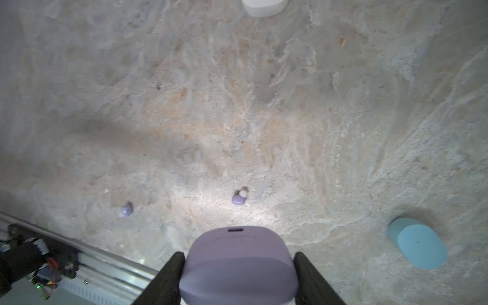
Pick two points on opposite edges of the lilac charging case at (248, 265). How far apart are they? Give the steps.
Real size ≈ 5.3 cm
Edge pixels: (184, 265), (293, 265)
Size in pixels = 293 − 184 = 109 px
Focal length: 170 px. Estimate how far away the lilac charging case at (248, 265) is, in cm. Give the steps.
Depth = focal length × real size / size in pixels = 170 × 5.3 / 109 = 8.3 cm
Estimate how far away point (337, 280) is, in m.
0.26
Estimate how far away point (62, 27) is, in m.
0.29
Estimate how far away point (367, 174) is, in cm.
22.7
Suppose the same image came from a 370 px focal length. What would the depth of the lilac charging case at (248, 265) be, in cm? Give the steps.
Depth = focal length × real size / size in pixels = 370 × 5.3 / 109 = 18.0 cm
